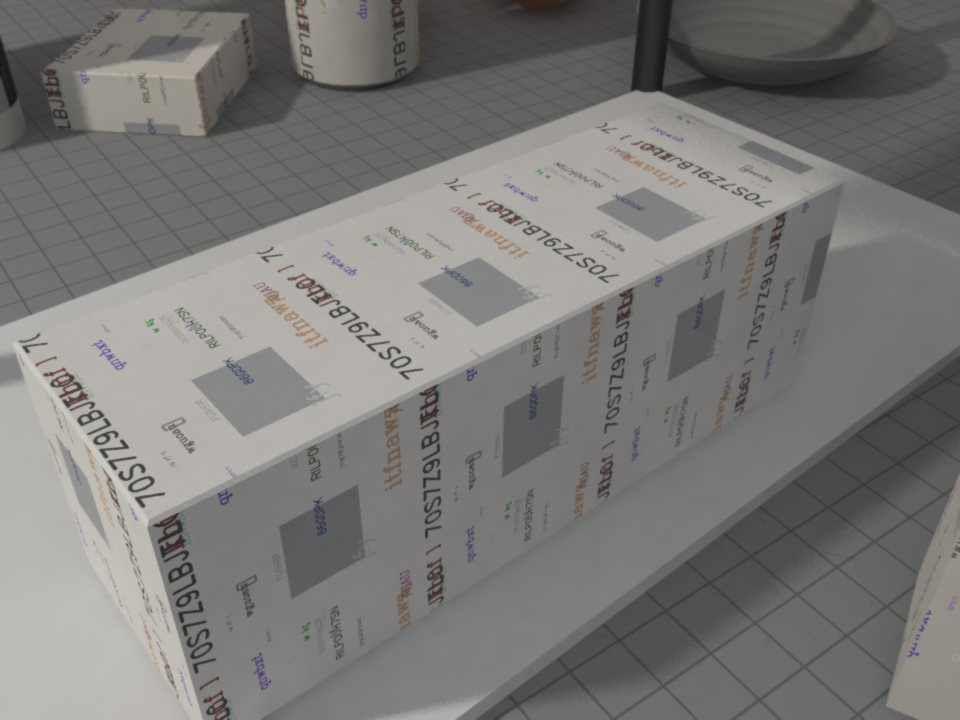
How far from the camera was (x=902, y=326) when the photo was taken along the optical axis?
1.100 ft

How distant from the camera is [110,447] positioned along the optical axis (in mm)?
184

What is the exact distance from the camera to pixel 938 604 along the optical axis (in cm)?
20.4

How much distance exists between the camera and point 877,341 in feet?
1.08

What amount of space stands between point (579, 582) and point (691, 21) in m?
0.41

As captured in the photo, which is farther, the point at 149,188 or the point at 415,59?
the point at 415,59

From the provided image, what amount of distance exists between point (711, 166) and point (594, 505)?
3.85 inches

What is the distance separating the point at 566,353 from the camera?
0.735 feet

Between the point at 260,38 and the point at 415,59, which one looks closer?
the point at 415,59

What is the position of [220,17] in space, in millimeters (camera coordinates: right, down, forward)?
(-131, -173, 504)

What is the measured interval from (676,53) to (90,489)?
15.34 inches

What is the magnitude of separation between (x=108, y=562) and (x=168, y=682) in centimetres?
3.0

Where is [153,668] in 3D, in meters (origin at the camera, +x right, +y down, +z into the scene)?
(-0.075, 0.070, 0.228)

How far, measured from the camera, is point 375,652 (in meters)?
0.23

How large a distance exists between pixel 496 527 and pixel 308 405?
68 mm

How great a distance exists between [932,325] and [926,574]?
0.418 ft

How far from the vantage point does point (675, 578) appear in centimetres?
25.7

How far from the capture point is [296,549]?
0.20 metres

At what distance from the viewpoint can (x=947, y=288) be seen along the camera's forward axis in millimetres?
354

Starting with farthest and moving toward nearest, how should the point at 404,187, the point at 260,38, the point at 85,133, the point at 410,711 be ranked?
the point at 260,38, the point at 85,133, the point at 404,187, the point at 410,711

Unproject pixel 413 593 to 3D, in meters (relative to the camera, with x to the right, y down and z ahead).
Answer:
(-0.015, 0.054, 0.232)

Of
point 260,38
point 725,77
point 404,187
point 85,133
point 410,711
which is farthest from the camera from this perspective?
point 260,38

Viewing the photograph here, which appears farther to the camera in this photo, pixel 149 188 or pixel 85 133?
pixel 85 133
